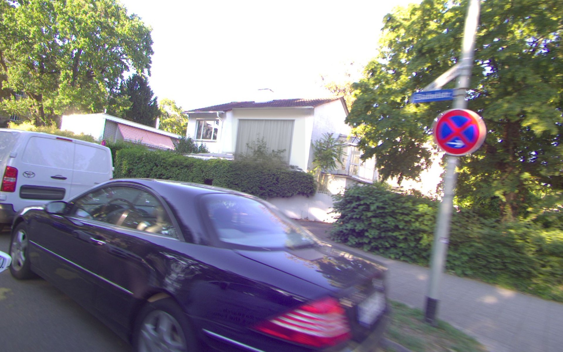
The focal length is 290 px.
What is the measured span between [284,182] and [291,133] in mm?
5344

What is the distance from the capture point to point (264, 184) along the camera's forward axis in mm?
13903

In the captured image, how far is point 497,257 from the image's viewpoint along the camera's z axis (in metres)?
7.07

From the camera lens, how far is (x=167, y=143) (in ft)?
115

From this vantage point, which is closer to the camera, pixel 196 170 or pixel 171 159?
pixel 196 170

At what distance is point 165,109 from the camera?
62.0 meters

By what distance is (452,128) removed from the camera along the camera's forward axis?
3765 millimetres

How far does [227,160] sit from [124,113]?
33.0 meters

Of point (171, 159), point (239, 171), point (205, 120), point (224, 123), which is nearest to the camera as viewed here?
point (239, 171)

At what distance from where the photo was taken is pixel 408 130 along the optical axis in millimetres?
7804

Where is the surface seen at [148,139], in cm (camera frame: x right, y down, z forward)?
(-1534, -491, 3302)

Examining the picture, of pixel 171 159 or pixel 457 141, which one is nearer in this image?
pixel 457 141

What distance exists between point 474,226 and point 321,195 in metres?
8.43

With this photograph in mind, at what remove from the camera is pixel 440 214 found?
8.03 meters

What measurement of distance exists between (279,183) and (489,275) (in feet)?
30.1

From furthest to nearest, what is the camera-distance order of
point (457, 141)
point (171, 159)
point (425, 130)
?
1. point (171, 159)
2. point (425, 130)
3. point (457, 141)

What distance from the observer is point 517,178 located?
8273 millimetres

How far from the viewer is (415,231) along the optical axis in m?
8.27

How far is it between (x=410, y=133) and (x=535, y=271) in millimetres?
4321

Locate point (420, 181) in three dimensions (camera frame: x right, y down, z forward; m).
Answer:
(4.46, -0.07, 9.36)

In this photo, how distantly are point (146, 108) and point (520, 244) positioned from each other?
156 ft

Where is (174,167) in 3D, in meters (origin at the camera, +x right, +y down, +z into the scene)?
(-5.77, -0.83, 15.48)

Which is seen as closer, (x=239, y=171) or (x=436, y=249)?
(x=436, y=249)
